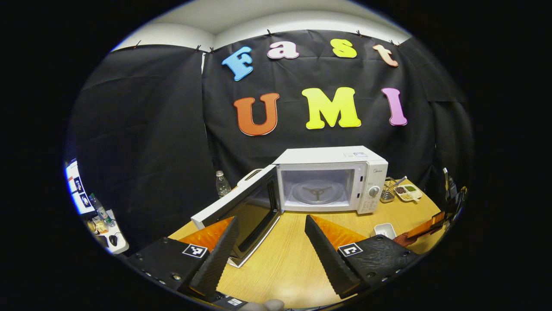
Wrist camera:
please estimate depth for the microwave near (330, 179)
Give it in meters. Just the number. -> 0.619
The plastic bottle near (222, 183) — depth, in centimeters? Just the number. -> 51.9
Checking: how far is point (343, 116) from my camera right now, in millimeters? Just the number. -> 704
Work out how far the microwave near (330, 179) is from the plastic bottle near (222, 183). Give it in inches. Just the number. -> 19.1
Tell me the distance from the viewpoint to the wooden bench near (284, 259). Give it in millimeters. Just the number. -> 286
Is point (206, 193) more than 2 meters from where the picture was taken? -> no
